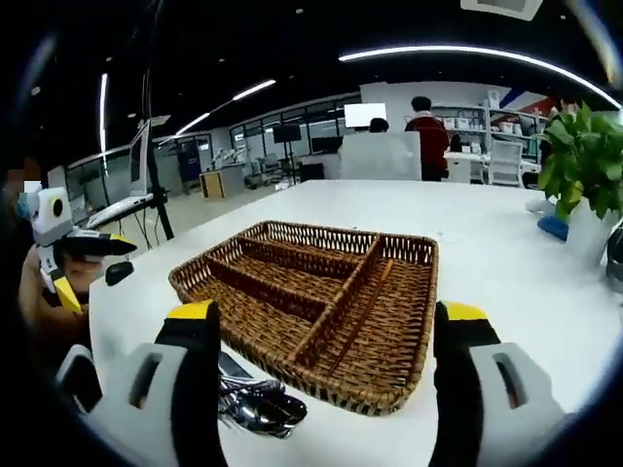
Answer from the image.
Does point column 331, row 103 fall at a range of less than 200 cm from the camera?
No.
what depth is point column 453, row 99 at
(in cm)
296.6 cm.
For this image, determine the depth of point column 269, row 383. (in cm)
14.3 cm.
